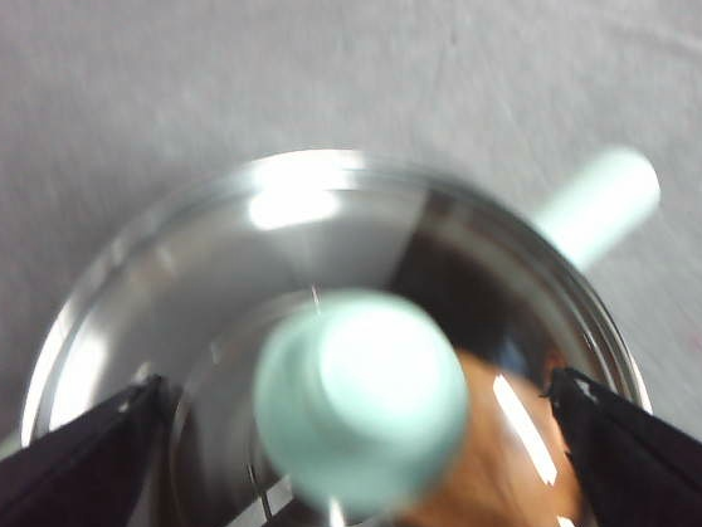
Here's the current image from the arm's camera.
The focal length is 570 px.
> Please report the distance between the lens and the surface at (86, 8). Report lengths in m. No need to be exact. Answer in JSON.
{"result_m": 0.39}
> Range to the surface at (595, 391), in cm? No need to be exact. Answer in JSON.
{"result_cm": 11}
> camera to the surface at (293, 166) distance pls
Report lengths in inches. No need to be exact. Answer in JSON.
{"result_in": 7}
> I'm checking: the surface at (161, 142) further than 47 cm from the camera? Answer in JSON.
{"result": false}
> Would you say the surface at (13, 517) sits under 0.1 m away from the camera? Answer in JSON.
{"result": true}
